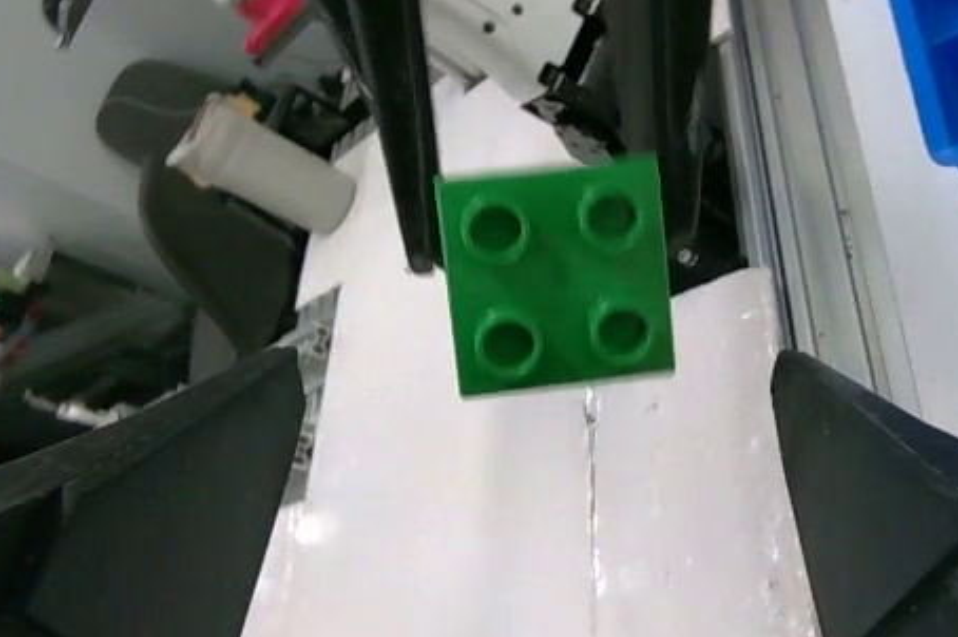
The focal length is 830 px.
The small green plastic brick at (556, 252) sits 0.117 m from the camera.
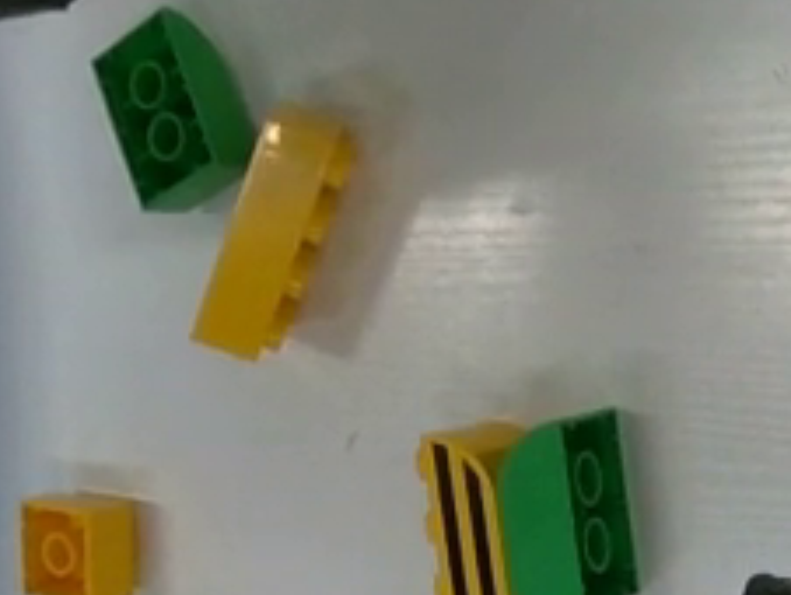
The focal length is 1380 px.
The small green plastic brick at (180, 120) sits 0.380 m from the camera.
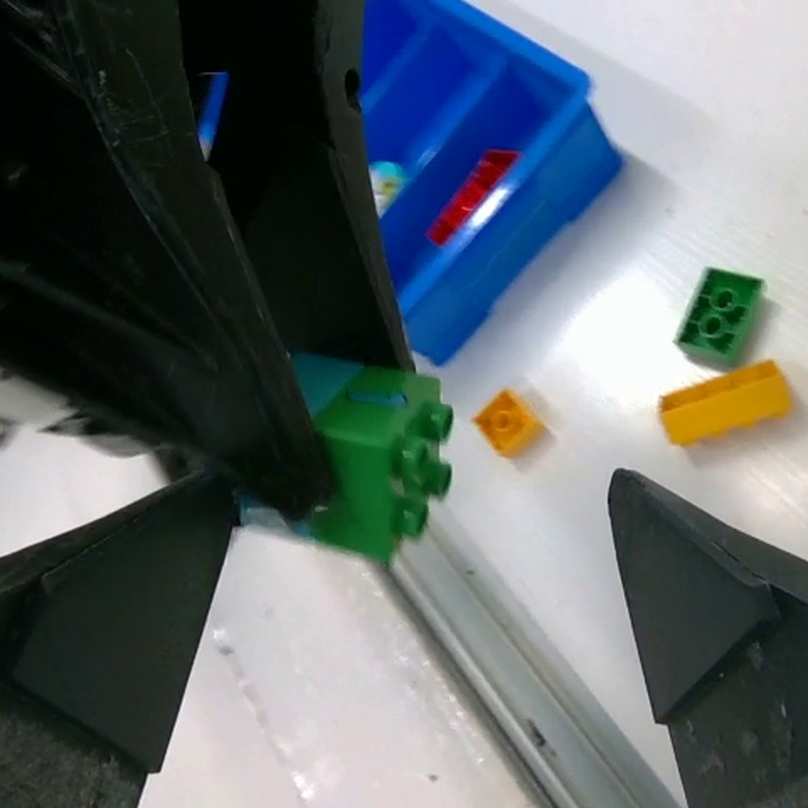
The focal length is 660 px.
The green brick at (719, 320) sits 0.365 m from the camera.
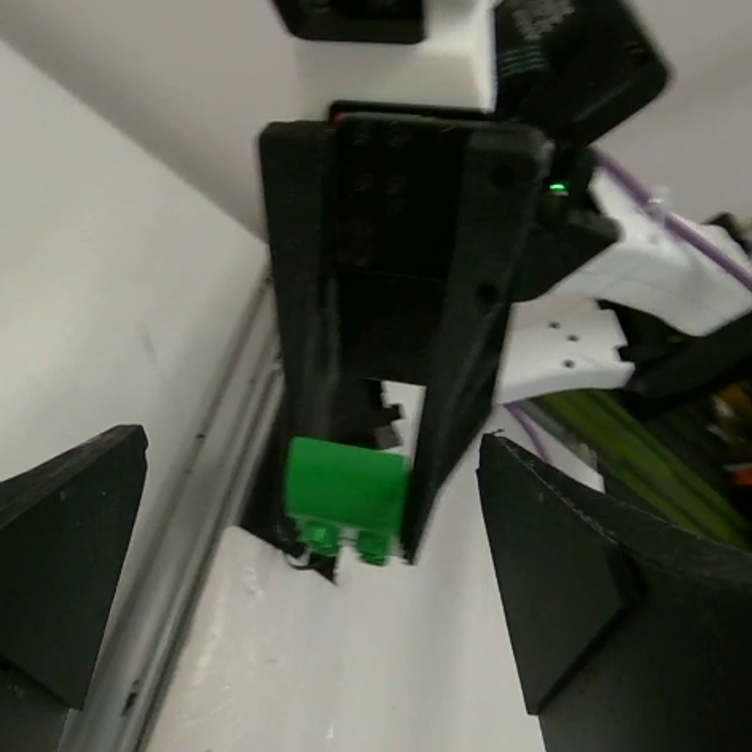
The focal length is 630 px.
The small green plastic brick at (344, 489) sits 0.170 m from the camera.
